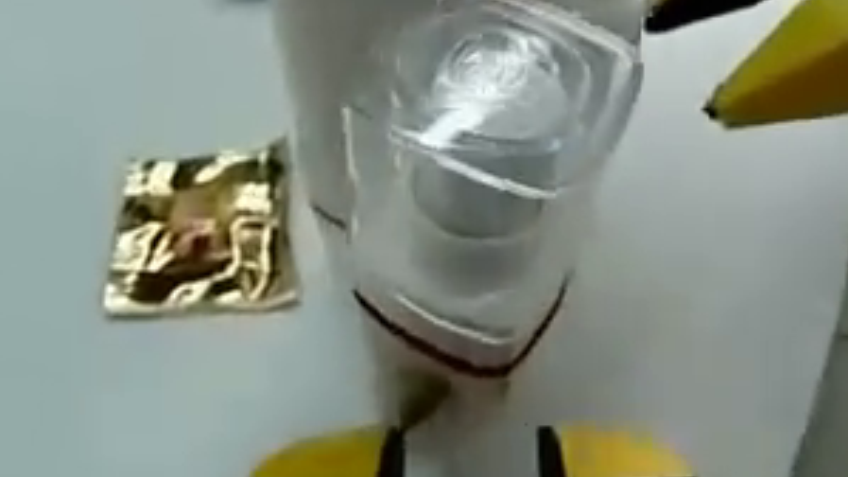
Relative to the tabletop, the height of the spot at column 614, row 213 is 0.0 inches.
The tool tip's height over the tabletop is 1.2 inches.
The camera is 6.2 inches above the tabletop.
